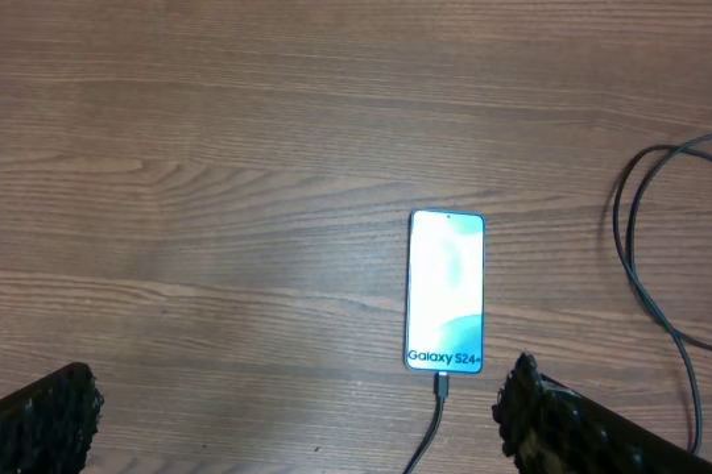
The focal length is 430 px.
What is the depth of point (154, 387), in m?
0.403
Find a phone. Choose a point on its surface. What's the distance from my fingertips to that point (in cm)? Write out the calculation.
Where the fingertips would meet: at (302, 389), depth: about 9.5 cm
Phone: at (445, 304), depth: about 42.0 cm
Forward = object depth - fingertip depth = 42.0 - 9.5 = 32.5 cm
Right of the fingertips: about 13.6 cm
Down from the fingertips: about 3.2 cm
Straight-line distance = sqrt(forward^2 + right^2 + down^2) = sqrt(32.5^2 + 13.6^2 + 3.2^2) = 35.4 cm
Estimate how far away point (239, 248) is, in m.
0.428
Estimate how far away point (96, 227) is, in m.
0.425
